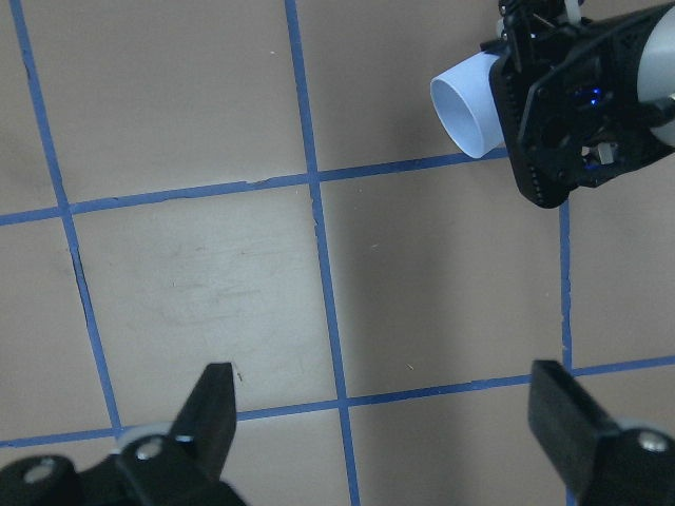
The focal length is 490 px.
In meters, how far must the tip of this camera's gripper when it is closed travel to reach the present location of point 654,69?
0.211

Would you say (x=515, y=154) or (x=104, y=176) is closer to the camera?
(x=515, y=154)

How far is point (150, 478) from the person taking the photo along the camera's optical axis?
3.53 inches

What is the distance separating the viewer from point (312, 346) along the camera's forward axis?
1.662 feet

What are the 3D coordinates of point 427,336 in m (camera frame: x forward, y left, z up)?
(0.508, -0.084, -0.088)

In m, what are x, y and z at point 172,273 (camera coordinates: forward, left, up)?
(0.486, 0.171, -0.022)

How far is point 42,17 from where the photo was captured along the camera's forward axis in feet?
1.418

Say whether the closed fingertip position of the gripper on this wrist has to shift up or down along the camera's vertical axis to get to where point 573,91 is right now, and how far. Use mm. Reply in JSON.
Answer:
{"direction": "up", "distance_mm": 125}

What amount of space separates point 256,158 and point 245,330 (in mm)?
173

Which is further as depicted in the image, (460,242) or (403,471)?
(403,471)

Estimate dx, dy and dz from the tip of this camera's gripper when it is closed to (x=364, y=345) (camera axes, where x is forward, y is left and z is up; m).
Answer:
(0.349, -0.007, -0.058)

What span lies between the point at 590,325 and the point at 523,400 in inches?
4.13

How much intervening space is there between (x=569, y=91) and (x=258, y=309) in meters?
0.343

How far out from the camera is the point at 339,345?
1.664 ft

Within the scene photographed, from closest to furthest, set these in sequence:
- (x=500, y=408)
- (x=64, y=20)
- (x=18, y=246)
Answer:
1. (x=64, y=20)
2. (x=18, y=246)
3. (x=500, y=408)

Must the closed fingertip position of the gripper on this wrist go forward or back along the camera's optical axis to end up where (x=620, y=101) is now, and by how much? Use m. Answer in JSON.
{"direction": "forward", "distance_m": 0.102}

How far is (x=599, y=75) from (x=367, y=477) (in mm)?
455

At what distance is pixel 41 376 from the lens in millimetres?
506

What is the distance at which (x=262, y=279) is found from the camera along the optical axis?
49.0cm

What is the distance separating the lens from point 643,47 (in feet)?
0.810

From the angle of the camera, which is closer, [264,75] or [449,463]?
[264,75]

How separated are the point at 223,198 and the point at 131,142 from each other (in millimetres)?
97

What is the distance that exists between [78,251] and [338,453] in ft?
1.109

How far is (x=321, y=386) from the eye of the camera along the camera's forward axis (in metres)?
0.516

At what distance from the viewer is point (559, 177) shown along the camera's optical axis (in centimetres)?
28.2

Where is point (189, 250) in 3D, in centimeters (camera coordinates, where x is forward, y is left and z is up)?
(48.2, 15.3, 0.1)

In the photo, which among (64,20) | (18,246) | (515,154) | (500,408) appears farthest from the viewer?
(500,408)
